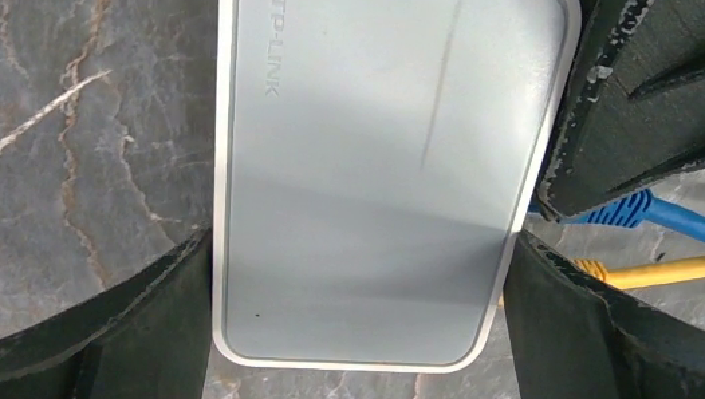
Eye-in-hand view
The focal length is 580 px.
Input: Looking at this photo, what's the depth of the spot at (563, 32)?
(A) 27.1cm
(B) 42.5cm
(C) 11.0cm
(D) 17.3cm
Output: C
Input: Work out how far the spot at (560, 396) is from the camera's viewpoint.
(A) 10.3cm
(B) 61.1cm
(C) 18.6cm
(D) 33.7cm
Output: A
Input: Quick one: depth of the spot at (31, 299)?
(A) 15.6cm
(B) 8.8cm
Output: A
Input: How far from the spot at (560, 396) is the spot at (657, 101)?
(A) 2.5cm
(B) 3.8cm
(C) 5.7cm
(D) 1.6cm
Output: C
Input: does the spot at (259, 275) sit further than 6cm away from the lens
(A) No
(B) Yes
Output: B
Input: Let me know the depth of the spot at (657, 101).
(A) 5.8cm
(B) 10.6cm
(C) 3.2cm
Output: B
